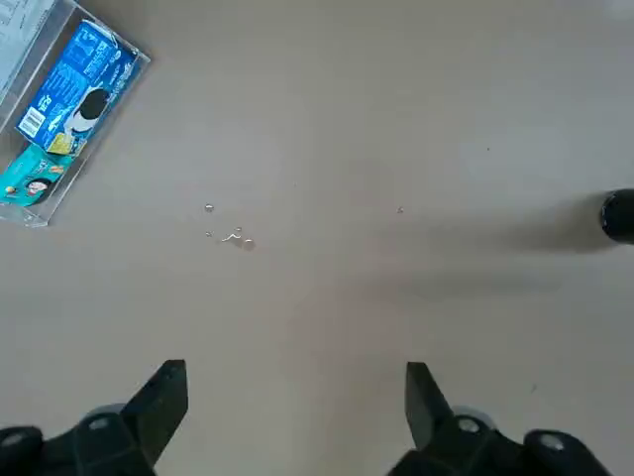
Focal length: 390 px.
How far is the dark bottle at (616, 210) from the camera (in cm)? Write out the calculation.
Real span ≈ 7.9 cm
Edges: (616, 189), (616, 241)
Span in the image = 241 − 189 = 52 px
Depth = focal length × real span ÷ span in the image = 390 × 7.9 ÷ 52 = 59.2 cm
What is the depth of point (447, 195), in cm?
59.3
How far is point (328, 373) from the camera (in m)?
0.633
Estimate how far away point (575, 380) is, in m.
0.628
